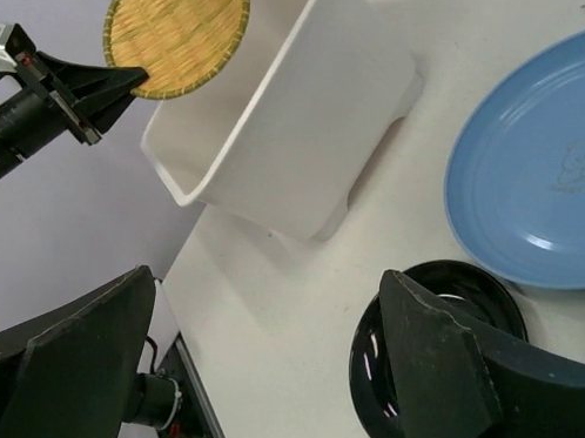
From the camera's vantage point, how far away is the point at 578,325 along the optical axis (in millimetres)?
282

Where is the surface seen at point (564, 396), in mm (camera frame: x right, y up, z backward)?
(31, -20, -52)

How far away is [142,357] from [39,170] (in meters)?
0.349

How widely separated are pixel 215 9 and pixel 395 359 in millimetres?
425

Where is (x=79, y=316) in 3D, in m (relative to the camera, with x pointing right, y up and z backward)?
(-0.046, -0.021, -0.098)

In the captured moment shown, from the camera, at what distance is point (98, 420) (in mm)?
104

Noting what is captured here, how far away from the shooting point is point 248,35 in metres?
0.675

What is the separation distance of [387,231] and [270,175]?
0.125 meters

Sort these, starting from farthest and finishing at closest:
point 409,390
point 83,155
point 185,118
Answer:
point 83,155 → point 185,118 → point 409,390

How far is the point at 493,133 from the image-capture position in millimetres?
380

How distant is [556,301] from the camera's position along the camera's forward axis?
0.299m

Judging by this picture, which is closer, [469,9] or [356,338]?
[356,338]

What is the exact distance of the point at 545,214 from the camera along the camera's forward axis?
32.6 cm

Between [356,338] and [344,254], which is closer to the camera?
[356,338]

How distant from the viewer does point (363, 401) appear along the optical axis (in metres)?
0.361

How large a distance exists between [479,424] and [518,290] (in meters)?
0.279

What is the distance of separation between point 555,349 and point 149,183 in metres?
0.696

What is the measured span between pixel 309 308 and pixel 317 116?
0.198 meters

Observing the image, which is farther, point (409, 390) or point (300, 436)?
point (300, 436)

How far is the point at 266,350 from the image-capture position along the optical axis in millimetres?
514

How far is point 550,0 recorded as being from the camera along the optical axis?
41.2 cm

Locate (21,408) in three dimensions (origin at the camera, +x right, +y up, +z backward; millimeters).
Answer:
(-45, -31, -74)

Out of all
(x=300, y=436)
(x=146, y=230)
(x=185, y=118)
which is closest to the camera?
(x=300, y=436)
